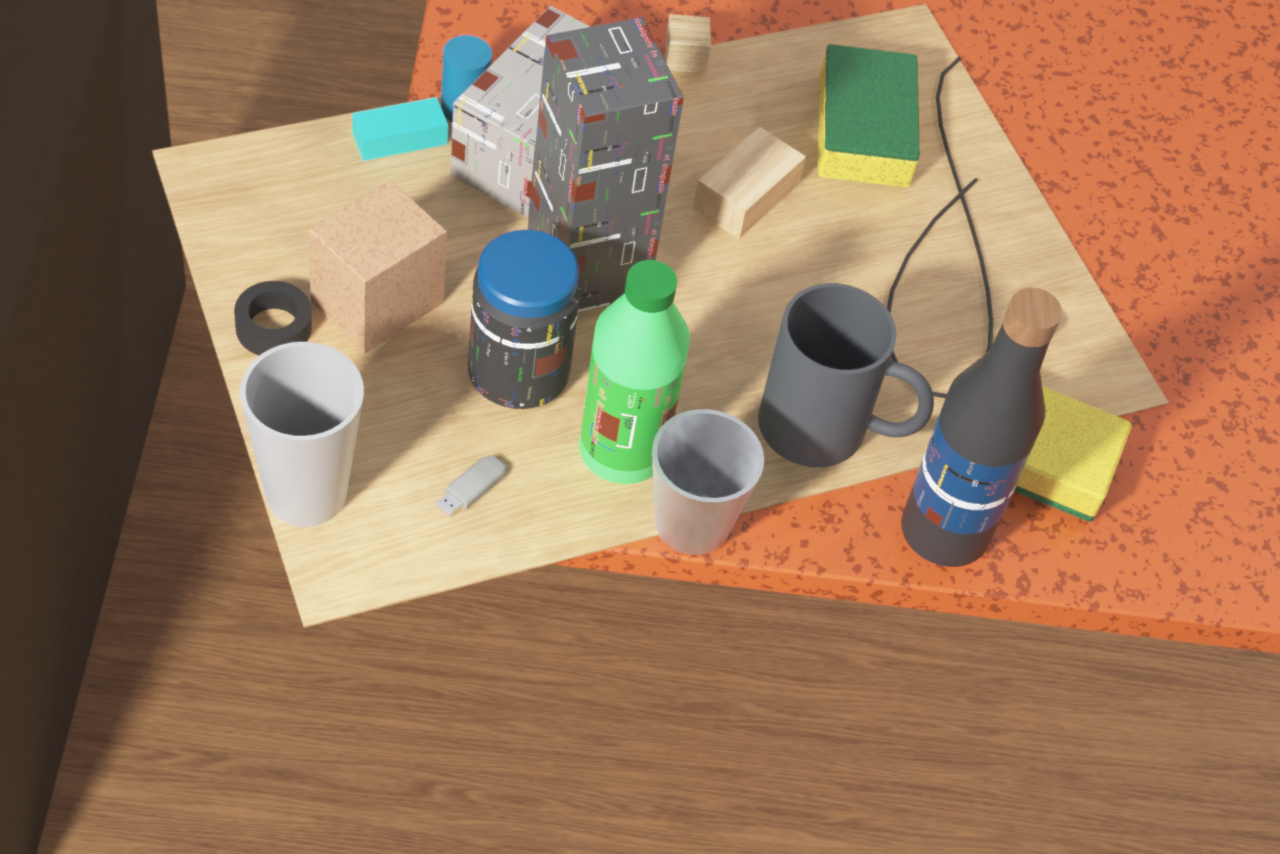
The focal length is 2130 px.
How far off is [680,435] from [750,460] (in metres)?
0.047

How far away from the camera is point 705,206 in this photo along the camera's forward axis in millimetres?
1521

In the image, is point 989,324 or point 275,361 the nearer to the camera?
point 275,361

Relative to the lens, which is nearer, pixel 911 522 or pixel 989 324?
pixel 911 522

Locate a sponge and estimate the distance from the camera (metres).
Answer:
(868,116), 1.556 metres

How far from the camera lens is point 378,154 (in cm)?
152.5

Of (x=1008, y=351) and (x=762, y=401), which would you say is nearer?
(x=1008, y=351)

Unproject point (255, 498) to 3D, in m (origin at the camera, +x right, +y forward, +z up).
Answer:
(-0.398, 2.209, -0.074)

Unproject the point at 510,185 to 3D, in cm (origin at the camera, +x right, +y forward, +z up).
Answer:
(-9.1, 149.5, 16.9)

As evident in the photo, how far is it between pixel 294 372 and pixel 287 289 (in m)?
0.139

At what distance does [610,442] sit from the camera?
135.3 cm

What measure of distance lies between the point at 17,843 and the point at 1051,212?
3.430ft

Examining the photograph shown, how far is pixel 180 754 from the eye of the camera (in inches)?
80.05

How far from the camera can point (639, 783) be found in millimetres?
2067

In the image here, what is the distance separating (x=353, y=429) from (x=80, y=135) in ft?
2.089

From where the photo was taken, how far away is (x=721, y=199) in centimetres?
150.4

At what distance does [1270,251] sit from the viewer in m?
1.571

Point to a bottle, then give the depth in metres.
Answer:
(634, 375), 1.292 metres

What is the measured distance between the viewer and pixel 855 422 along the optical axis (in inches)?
54.31
